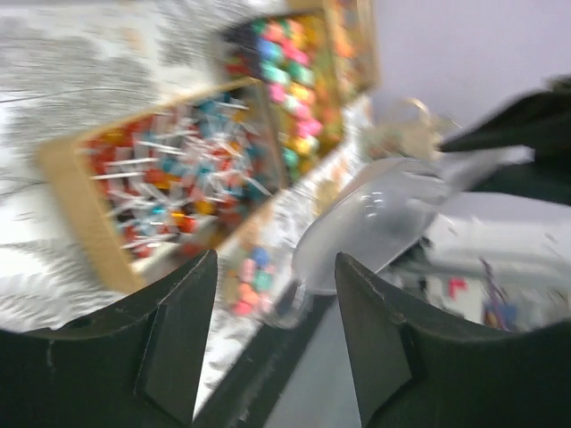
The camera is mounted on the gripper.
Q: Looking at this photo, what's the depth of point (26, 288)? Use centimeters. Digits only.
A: 20.9
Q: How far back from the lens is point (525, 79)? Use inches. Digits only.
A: 24.9
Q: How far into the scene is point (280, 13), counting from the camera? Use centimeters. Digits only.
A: 40.2
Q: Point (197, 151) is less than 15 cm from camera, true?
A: no
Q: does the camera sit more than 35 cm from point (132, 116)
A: no
